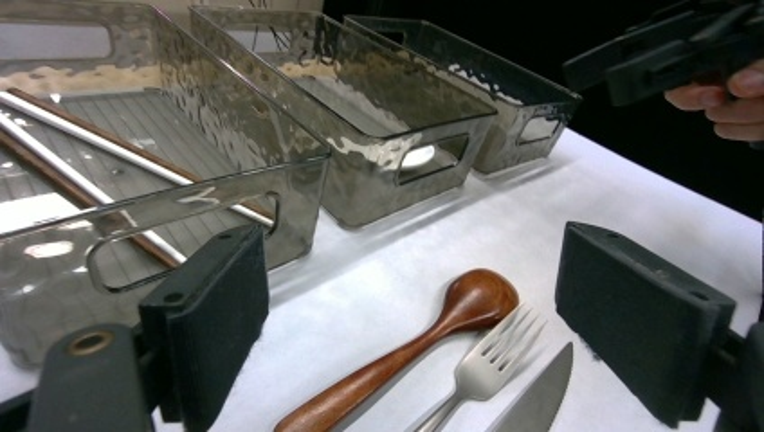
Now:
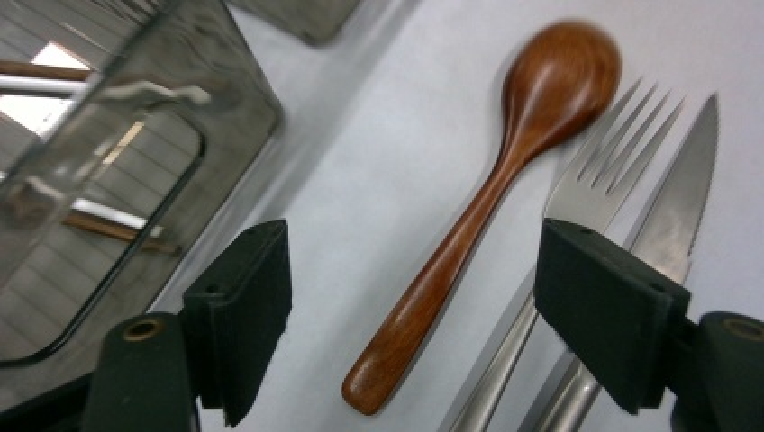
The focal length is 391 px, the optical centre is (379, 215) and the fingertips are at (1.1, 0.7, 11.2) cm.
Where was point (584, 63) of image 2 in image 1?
[496, 290]
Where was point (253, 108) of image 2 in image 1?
[292, 240]
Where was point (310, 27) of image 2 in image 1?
[346, 218]
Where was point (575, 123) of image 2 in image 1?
[487, 320]
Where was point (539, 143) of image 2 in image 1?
[463, 323]
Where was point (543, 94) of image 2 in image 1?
[472, 298]
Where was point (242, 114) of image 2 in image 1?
[286, 241]
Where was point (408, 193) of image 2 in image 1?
[371, 324]
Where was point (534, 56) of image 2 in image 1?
[469, 278]
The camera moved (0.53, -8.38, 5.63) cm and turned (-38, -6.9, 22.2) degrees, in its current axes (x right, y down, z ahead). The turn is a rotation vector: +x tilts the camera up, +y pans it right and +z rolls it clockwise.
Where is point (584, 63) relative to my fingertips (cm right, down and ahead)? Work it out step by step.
Match in image 1: (496, 290)
Lens distortion: small
With the camera's turn undone = (496, 290) rotated by (38, 6.9, -22.2) degrees = (538, -58)
Shift in y = -58 - 63 = -121 px
Pixels from centre = -58 - 215 = -273 px
Depth = (focal length × move down - pixels from centre × move ahead) / shift = (391 × (-8.38) - (-273) × 5.63) / (-121) = (-3276.58 - (-1536.99)) / (-121) = -1739.59 / (-121) = 14.4 cm
Right of the camera = (x - centre x) × depth / focal length = (584 - 379) × 14.4 / 391 = 7.5 cm
Down from the camera = (y - centre y) × depth / focal length = (63 - 215) × 14.4 / 391 = -5.6 cm
From the fingertips = (right, down, depth) - fingertips = (7.5, -5.6, 14.4) - (1.1, 0.7, 11.2) = (6.4, -6.3, 3.2) cm
If I closed now, would that point be between the fingertips? no
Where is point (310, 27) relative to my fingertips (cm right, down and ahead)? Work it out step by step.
Match in image 1: (346, 218)
Lens distortion: small
With the camera's turn undone = (346, 218) rotated by (38, 6.9, -22.2) degrees = (336, -70)
Shift in y = -70 - 27 = -97 px
Pixels from centre = -70 - 215 = -285 px
Depth = (focal length × move down - pixels from centre × move ahead) / shift = (391 × (-8.38) - (-285) × 5.63) / (-97) = (-3276.58 - (-1604.55)) / (-97) = -1672.03 / (-97) = 17.2 cm
Right of the camera = (x - centre x) × depth / focal length = (310 - 379) × 17.2 / 391 = -3.0 cm
Down from the camera = (y - centre y) × depth / focal length = (27 - 215) × 17.2 / 391 = -8.3 cm
From the fingertips = (right, down, depth) - fingertips = (-3.0, -8.3, 17.2) - (1.1, 0.7, 11.2) = (-4.1, -9.0, 6.0) cm
If I closed now, would that point be between the fingertips? no
